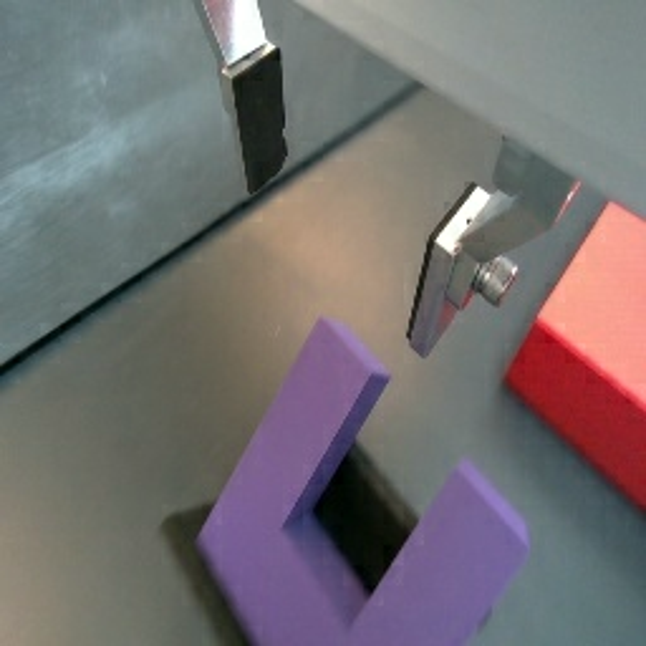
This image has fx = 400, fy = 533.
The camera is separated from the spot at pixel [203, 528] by 18.3 centimeters.
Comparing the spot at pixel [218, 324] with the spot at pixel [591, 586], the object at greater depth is the spot at pixel [218, 324].
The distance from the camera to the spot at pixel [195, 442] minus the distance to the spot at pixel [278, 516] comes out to 7.2 centimeters.
